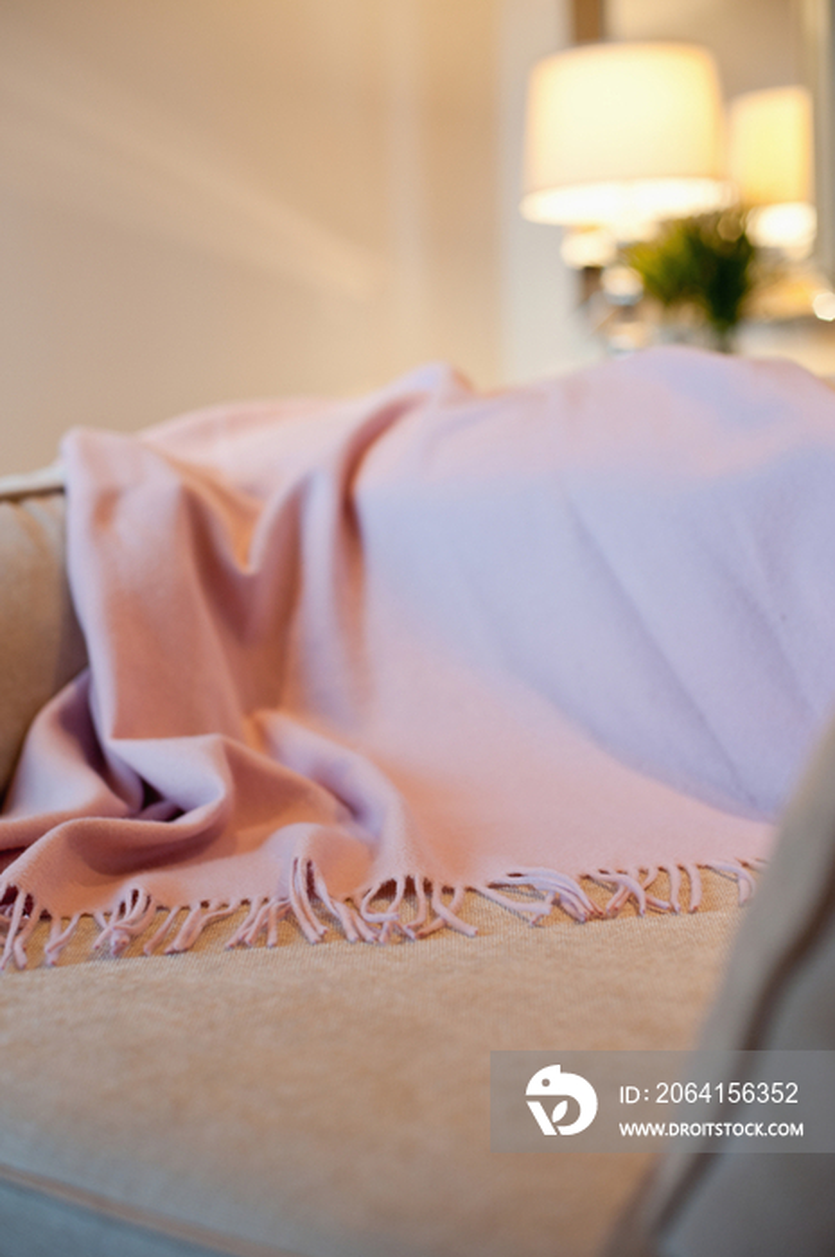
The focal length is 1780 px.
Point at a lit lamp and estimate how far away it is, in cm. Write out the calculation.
Position in the image: (624, 137)
Endpoints: (525, 175), (720, 99)
Span in pixels = √((720 - 525)² + (175 - 99)²) = 209 px
Physical span ≈ 37.0 cm
Distance from the camera = focal length × physical span / span in pixels = 1780 × 37.0 / 209 = 315.1 cm
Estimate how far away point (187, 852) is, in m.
1.94
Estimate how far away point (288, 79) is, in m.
3.47
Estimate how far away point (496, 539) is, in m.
2.11
